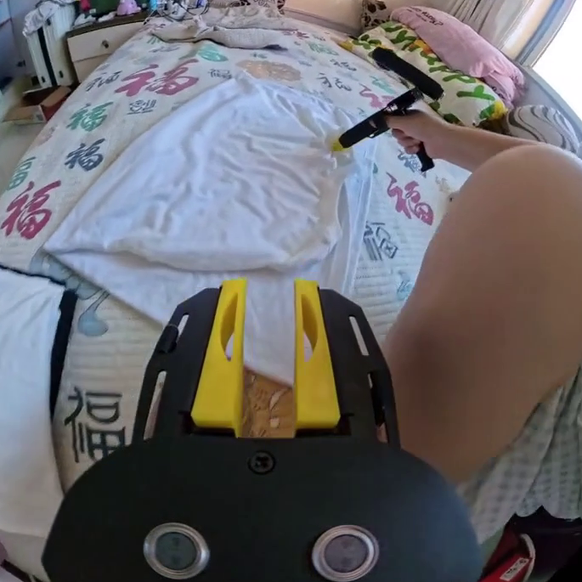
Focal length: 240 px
[INFO] depth reading for pixel <195, 373> (centimetres): 7.1
[INFO] depth reading for pixel <75, 264> (centimetres): 21.2
[INFO] depth reading for pixel <281, 299> (centimetres): 27.0
[INFO] depth reading for pixel <362, 103> (centimetres): 51.3
[INFO] depth reading for pixel <81, 161> (centimetres): 25.0
